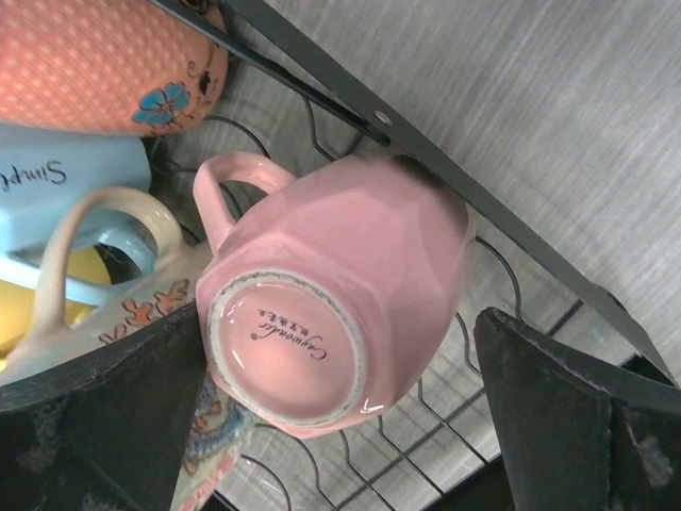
[request] Is the spot at column 500, row 129 less than 50cm from the camera?
[reply] Yep
[request] What's the z-distance of the spot at column 645, row 37 from the camera?
[reply] Approx. 18.3cm
[request] What's the length of the vector from the spot at column 669, row 263 to the spot at column 591, row 350?
[reply] Approx. 5.5cm
[request] From where this photo was taken, how far away is the spot at column 591, row 350?
[reply] Approx. 22.7cm
[request] Could you figure out which of the spot at column 278, row 310 and the spot at column 515, row 204 is farther away?
[reply] The spot at column 515, row 204
[request] What's the depth of the spot at column 420, row 45 in this frame?
[reply] Approx. 21.4cm
[request] How far from the camera would you say the spot at column 669, row 263 is?
[reply] Approx. 20.5cm
